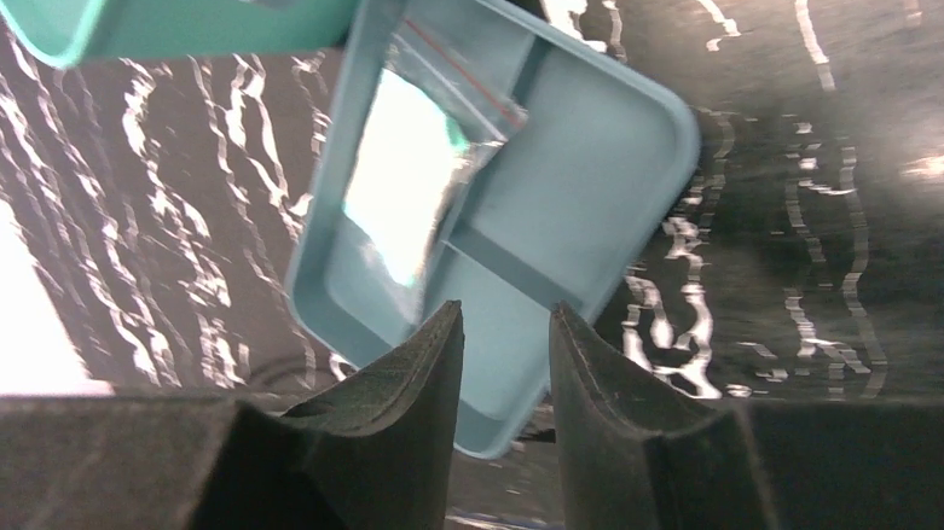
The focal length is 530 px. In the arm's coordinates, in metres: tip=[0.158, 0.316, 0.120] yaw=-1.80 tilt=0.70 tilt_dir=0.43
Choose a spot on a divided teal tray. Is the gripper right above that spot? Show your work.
Divided teal tray: pixel (554, 216)
Spot straight below the gripper: (610, 218)
Offset right in the image ≈ -0.026 m
Offset up in the image ≈ -0.003 m
Image right, in the arm's axes = (cos(yaw), sin(yaw)) = (cos(-1.80), sin(-1.80)) = (-0.227, -0.974)
Image up, in the arm's axes = (-sin(yaw), cos(yaw)) = (0.974, -0.227)
Move = offset right · image right + offset up · image up = -0.026 · (-0.227, -0.974) + (-0.003) · (0.974, -0.227) = (0.003, 0.026) m
New position = tip + move = (0.158, 0.316) + (0.003, 0.026) = (0.161, 0.342) m
Length of the move = √(0.003² + 0.026²) = 0.026 m
Lined up (within 0.02 m)? 0.026 ≥ 0.02, so no
